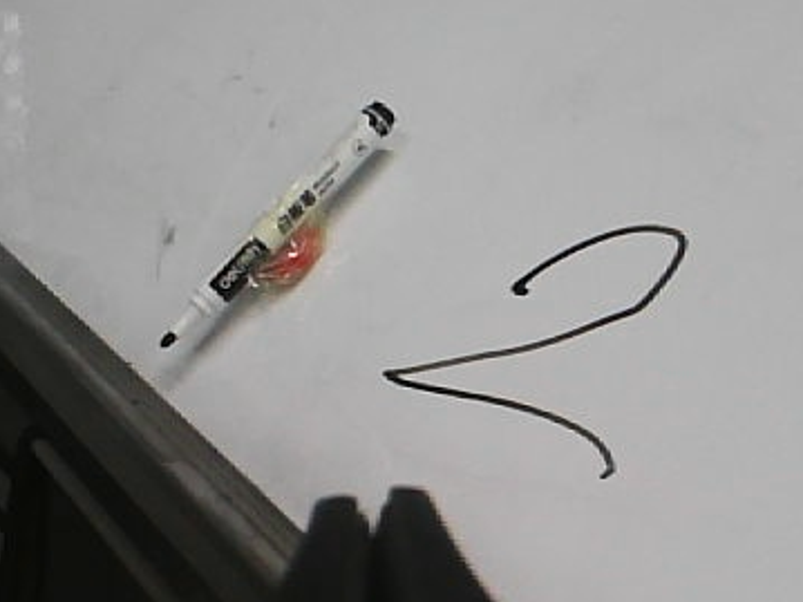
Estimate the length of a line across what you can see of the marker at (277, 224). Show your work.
Physical span: about 13.6 cm
Edge pixels: (162, 345), (388, 110)
Span in the image = sqrt((388 - 162)^2 + (345 - 110)^2) = 326 px
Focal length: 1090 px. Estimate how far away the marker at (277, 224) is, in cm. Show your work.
Depth = focal length * physical span / span in the image = 1090 * 13.6 / 326 = 45.5 cm
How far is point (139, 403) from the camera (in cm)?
46.0
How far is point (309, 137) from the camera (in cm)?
51.3
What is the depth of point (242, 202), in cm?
50.8
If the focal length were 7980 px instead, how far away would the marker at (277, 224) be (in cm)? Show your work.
Depth = focal length * physical span / span in the image = 7980 * 13.6 / 326 = 332.9 cm
